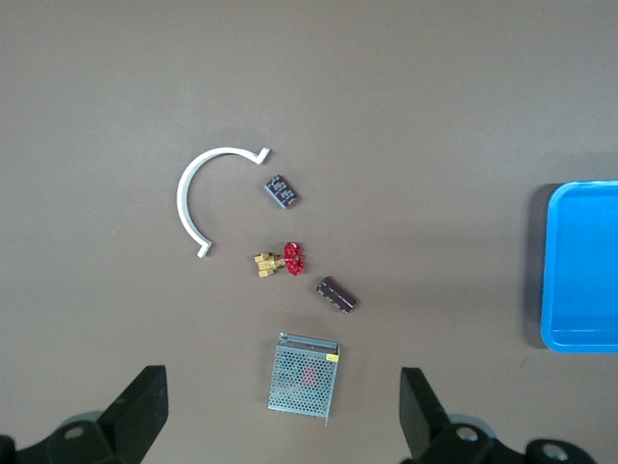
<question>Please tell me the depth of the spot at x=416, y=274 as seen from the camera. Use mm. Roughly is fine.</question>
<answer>The camera is 632 millimeters from the spot at x=416, y=274.</answer>
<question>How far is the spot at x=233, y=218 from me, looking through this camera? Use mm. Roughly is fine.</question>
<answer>Maybe 634 millimeters.</answer>
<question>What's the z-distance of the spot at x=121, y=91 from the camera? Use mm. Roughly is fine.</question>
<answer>I'd say 618 millimeters.</answer>
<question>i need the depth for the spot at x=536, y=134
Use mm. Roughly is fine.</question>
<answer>I'd say 599 millimeters.</answer>
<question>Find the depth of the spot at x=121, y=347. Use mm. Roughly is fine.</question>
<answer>The spot at x=121, y=347 sits about 668 millimeters away.</answer>
